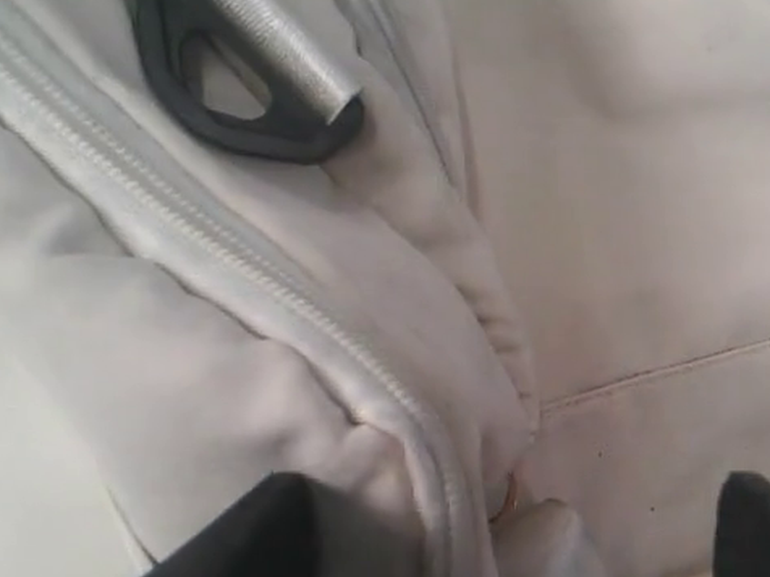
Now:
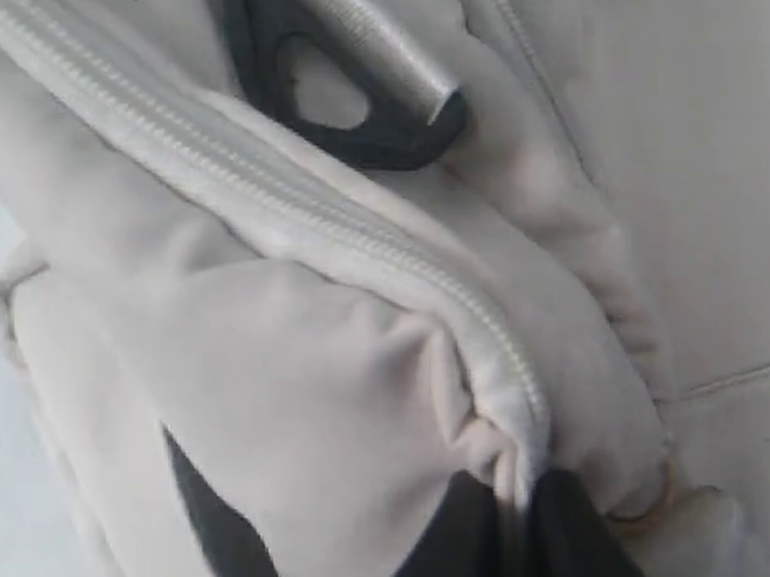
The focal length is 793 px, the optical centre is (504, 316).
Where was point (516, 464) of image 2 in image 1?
moved
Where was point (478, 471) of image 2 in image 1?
moved
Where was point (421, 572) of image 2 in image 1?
on the gripper
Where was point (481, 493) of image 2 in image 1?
on the gripper
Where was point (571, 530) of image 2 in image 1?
on the gripper
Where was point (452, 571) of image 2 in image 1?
on the gripper
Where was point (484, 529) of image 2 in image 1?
on the gripper
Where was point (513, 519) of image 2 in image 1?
on the gripper
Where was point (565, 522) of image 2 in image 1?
on the gripper
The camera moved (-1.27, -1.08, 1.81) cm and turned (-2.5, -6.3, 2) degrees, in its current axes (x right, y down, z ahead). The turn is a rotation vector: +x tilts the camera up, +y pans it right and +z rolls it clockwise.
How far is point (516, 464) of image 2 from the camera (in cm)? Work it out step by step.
Match in image 1: it moved, so can't triangulate
Depth by eye ≈ 11.2 cm
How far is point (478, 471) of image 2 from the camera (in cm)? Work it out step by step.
Match in image 1: it moved, so can't triangulate
Depth by eye ≈ 11.5 cm
